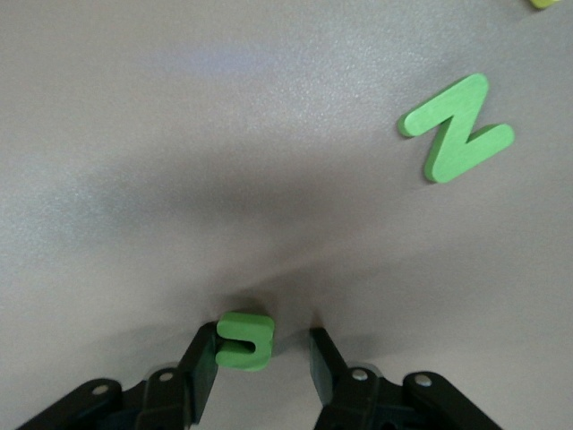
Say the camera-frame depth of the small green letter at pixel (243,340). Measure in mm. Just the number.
152

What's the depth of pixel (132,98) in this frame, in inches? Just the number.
5.3

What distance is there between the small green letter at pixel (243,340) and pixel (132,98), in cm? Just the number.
11.0

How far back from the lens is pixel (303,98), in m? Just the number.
0.131

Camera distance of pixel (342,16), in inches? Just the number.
4.9

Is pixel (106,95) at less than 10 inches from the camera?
Yep

